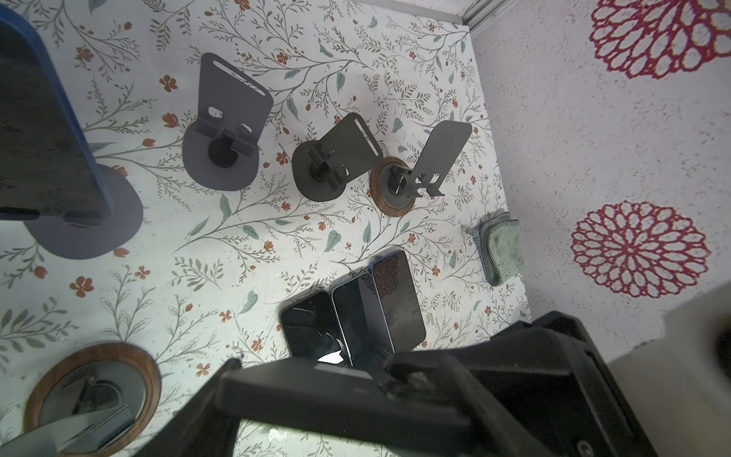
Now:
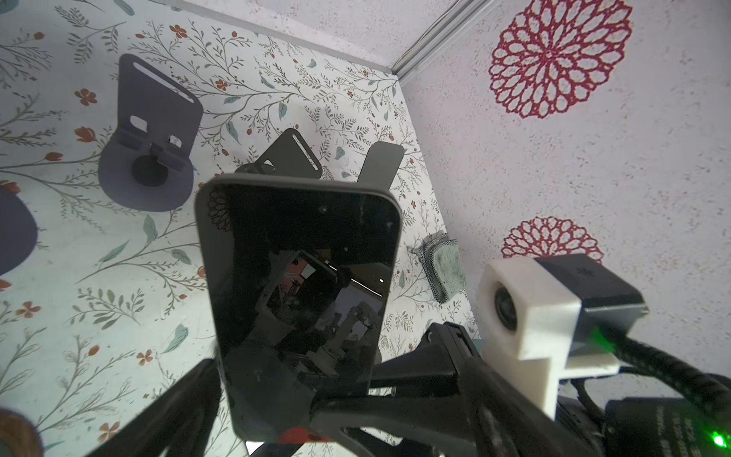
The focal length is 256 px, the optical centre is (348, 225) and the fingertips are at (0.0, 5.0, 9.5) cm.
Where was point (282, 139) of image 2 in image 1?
[343, 123]
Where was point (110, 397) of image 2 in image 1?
[203, 344]
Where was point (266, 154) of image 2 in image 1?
[327, 137]
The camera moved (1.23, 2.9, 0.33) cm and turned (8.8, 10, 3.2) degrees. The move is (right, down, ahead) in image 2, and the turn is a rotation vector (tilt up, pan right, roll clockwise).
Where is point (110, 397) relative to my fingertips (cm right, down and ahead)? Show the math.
Same point in image 1: (203, 344)
Lens distortion: small
With the camera's turn undone = (203, 344) rotated by (-8.8, -10, -3.2) degrees = (127, 429)
Parallax in y = 429 - 397 = 32 px
Pixels from centre = 429 - 225 = 204 px
Depth = (focal length * move down - pixels from centre * move ahead) / parallax = (256 * 2.9 - 204 * 0.33) / 32 = (742.4 - 67.32) / 32 = 675.08 / 32 = 21.1 cm
Right of the camera ~ -19.6 cm
Down from the camera ~ 13.3 cm
Offset = (right, down, depth) - fingertips = (-19.6, 13.3, 21.1) - (0.0, 5.0, 9.5) = (-19.6, 8.3, 11.6) cm
Is that point where the fingertips would close? no
